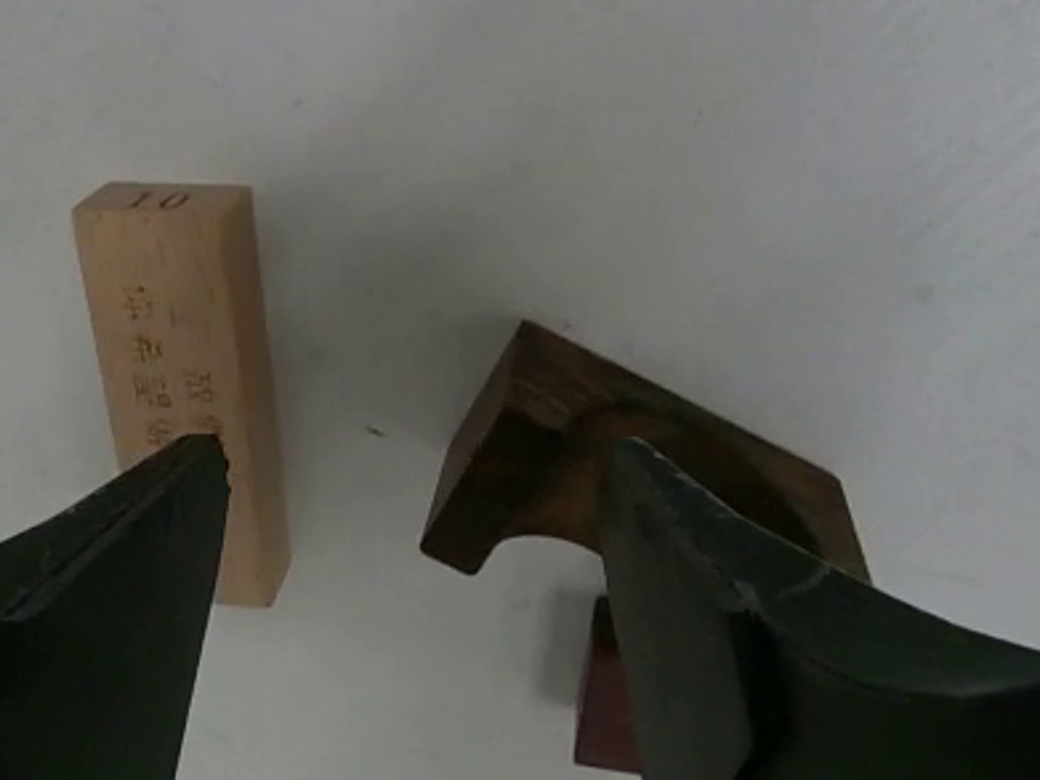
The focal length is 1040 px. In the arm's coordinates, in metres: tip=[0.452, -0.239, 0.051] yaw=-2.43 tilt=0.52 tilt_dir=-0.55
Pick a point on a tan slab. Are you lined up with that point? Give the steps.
Tan slab: pixel (184, 374)
Where the gripper would land: (437, 377)
Error right in the picture ≈ -0.038 m
Error up in the picture ≈ 0.005 m
Picture right, in the arm's axes = (cos(yaw), sin(yaw)) = (cos(-2.43), sin(-2.43)) = (-0.757, -0.653)
Picture up, in the arm's axes = (-sin(yaw), cos(yaw)) = (0.653, -0.757)
Move = error right × picture right + error up × picture up = -0.038 × (-0.757, -0.653) + 0.005 × (0.653, -0.757) = (0.032, 0.021) m
Target = tip + move = (0.452, -0.239) + (0.032, 0.021) = (0.484, -0.218) m
Length of the move = √(0.032² + 0.021²) = 0.038 m
Lined up (within 0.02 m)? 0.038 ≥ 0.02, so no
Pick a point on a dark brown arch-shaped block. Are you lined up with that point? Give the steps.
Dark brown arch-shaped block: pixel (533, 435)
Where the gripper would land: (437, 377)
Error right in the picture ≈ 0.019 m
Error up in the picture ≈ 0.002 m
Picture right, in the arm's axes = (cos(yaw), sin(yaw)) = (cos(-2.43), sin(-2.43)) = (-0.757, -0.653)
Picture up, in the arm's axes = (-sin(yaw), cos(yaw)) = (0.653, -0.757)
Move = error right × picture right + error up × picture up = 0.019 × (-0.757, -0.653) + 0.002 × (0.653, -0.757) = (-0.013, -0.014) m
Target = tip + move = (0.452, -0.239) + (-0.013, -0.014) = (0.439, -0.253) m
Length of the move = √((-0.013)² + (-0.014)²) = 0.019 m
Lined up (within 0.02 m)? 0.019 < 0.02, so yes
